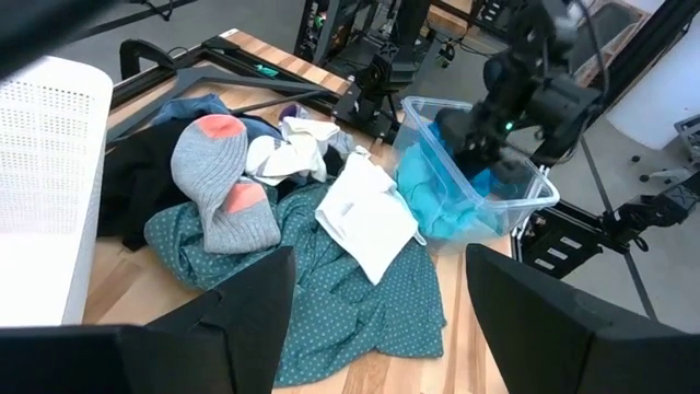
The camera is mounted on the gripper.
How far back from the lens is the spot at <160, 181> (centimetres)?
That's 43.0cm.

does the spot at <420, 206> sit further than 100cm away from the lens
no

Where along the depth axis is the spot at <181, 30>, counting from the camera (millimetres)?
Around 2473mm.

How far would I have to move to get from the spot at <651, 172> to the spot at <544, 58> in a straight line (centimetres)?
Approximately 402.2cm.

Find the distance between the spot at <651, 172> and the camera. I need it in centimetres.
The camera is 344.0cm from the spot at <651, 172>.

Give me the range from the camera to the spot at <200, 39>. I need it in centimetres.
I'd estimate 246.0cm.

